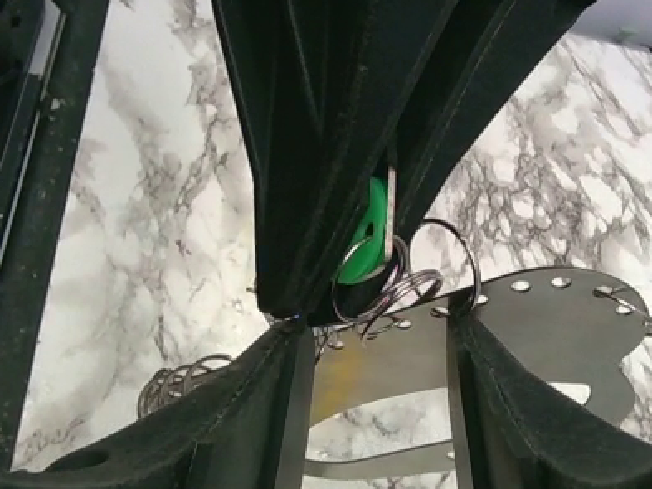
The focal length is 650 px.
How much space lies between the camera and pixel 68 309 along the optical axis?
41.3 cm

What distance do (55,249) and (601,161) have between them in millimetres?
496

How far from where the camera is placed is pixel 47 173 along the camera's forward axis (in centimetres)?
47.5

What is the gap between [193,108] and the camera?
1.763 feet

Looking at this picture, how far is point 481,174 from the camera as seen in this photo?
0.573 meters

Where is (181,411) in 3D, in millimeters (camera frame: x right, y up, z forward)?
(-20, -24, 94)

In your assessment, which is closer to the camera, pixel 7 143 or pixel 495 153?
pixel 7 143

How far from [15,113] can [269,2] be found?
40.9cm

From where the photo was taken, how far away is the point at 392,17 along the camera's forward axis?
104 millimetres

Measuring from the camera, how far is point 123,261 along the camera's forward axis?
0.441m

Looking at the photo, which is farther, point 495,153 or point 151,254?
point 495,153

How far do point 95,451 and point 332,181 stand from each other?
0.058 m

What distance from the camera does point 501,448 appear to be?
2.89 inches

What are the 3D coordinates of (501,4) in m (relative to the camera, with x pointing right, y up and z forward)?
(0.030, 0.041, 0.107)

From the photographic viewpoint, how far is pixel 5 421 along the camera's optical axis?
0.371 m

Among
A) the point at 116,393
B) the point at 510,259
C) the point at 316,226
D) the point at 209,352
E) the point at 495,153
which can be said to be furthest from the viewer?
the point at 495,153

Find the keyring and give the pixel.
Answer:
[389, 285]
